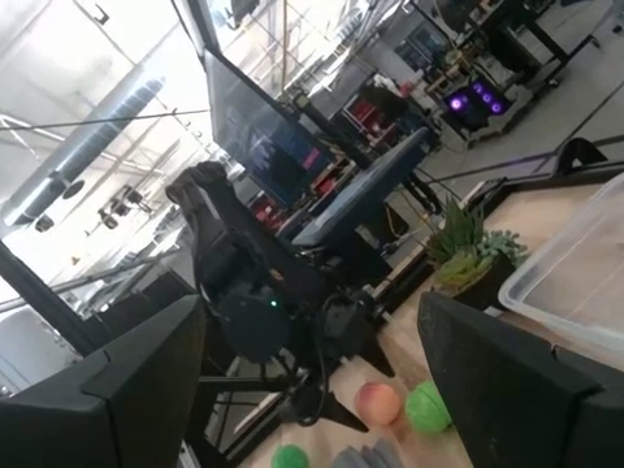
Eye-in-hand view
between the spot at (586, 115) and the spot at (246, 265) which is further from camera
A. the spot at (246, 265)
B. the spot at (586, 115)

B

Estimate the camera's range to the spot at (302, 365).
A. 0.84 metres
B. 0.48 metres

B

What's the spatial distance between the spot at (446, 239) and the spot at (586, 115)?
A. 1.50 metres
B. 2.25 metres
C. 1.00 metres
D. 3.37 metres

D

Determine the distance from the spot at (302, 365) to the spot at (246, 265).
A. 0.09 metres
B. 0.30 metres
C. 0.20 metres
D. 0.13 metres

D

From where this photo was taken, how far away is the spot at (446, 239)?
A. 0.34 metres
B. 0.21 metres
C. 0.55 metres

C

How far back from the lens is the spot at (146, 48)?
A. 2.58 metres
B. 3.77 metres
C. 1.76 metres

B

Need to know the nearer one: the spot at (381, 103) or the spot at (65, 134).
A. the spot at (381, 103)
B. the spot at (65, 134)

B

